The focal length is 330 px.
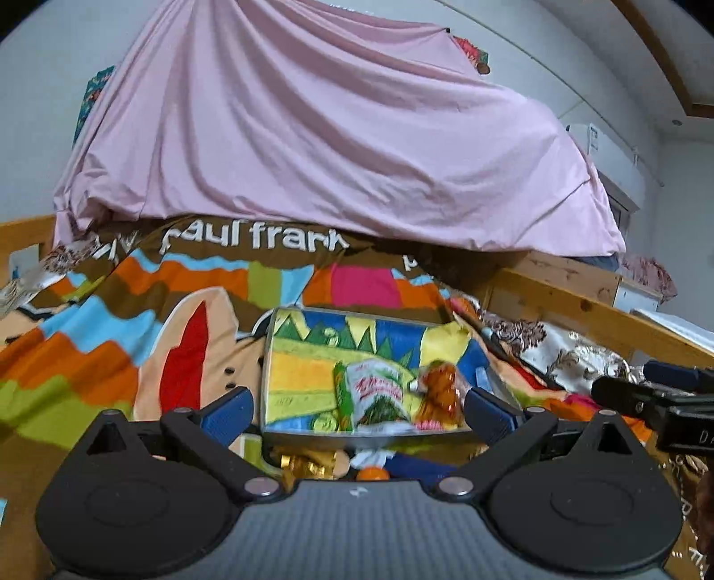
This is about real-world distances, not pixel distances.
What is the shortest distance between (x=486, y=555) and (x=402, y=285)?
2.058ft

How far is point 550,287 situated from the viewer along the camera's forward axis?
652 millimetres

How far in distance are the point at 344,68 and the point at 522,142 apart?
485mm

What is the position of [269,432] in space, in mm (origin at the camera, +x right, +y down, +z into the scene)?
(-92, 126, 316)

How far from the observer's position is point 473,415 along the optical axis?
0.129m

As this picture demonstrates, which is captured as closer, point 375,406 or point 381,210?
point 375,406

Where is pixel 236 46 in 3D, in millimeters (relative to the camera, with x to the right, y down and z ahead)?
(-329, -708, 630)

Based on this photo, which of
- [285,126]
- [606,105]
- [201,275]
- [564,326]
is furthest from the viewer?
[606,105]

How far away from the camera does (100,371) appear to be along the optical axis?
0.266 metres

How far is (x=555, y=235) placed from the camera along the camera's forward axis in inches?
28.86

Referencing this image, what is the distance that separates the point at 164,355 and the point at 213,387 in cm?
7.8

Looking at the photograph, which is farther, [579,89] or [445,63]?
[579,89]

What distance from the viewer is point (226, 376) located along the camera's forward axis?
0.388m

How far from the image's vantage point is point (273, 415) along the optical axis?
371 mm

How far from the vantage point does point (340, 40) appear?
0.640 meters

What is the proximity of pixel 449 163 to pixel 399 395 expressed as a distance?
548 millimetres

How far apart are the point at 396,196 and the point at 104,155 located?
69.8 cm

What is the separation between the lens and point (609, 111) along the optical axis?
1304mm

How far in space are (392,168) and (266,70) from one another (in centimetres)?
42.3

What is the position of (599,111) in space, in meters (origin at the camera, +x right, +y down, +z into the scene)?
(1.418, -1.170, 1.283)

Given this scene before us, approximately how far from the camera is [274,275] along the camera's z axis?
0.563m

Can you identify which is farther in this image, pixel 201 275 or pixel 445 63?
pixel 445 63

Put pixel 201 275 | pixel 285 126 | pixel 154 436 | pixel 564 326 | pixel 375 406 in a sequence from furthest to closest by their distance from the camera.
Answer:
pixel 285 126
pixel 564 326
pixel 201 275
pixel 375 406
pixel 154 436
